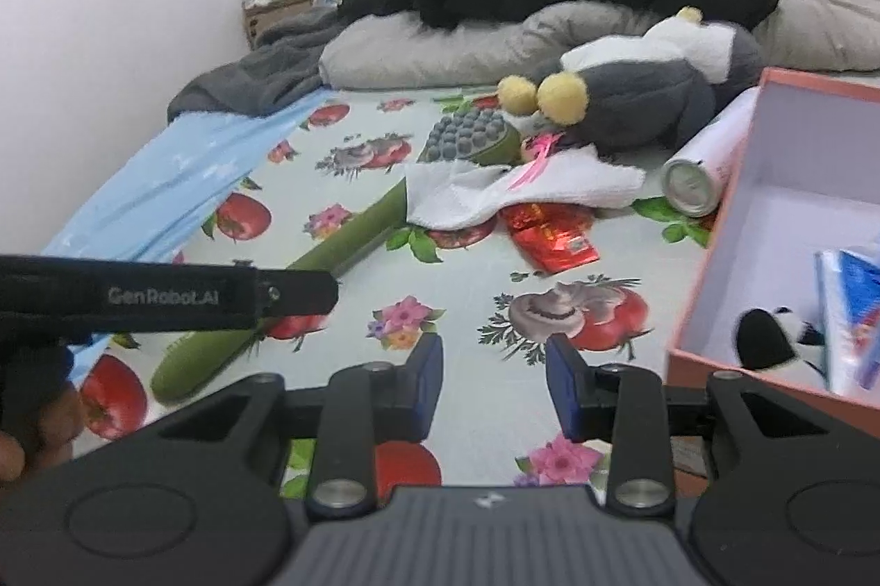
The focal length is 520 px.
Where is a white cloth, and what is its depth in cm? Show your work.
Position in the image: (447, 195)
Endpoints: (407, 198), (644, 176)
Size in pixels = √((644 − 407)² + (198 − 176)²) = 238 px
True size ≈ 22.7 cm
Depth = focal length × true size / size in pixels = 520 × 22.7 / 238 = 49.6 cm
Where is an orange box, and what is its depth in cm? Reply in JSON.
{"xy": [840, 160], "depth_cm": 40.1}
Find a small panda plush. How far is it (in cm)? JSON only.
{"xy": [779, 345], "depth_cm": 21.7}
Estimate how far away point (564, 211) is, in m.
0.47
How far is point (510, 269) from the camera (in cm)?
43.3
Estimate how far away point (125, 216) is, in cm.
62.3
